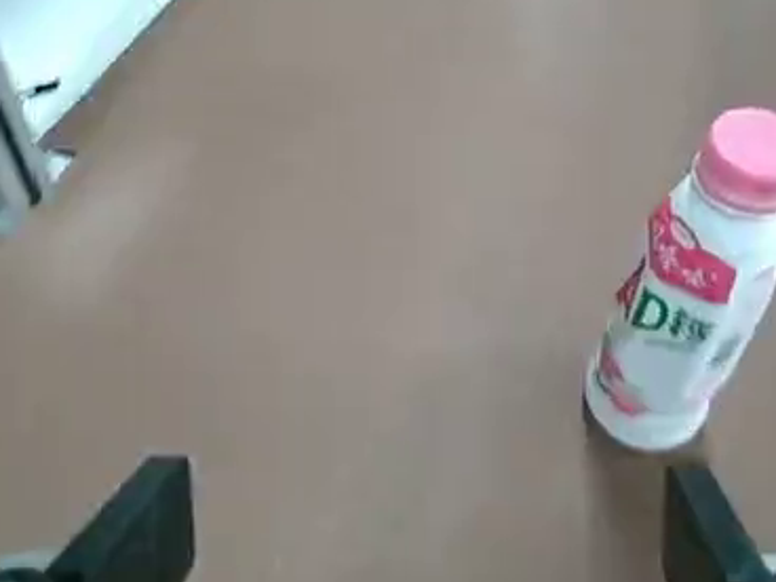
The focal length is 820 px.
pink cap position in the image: [758, 154]
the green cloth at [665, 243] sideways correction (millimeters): Can't see any green cloth.
